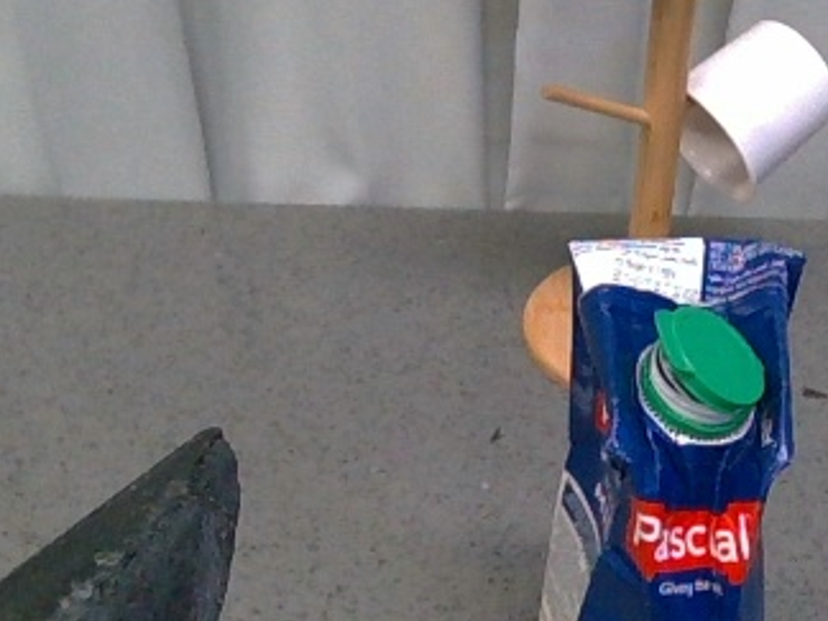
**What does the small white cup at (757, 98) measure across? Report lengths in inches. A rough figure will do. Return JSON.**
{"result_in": 3}

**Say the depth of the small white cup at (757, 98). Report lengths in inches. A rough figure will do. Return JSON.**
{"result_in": 20}

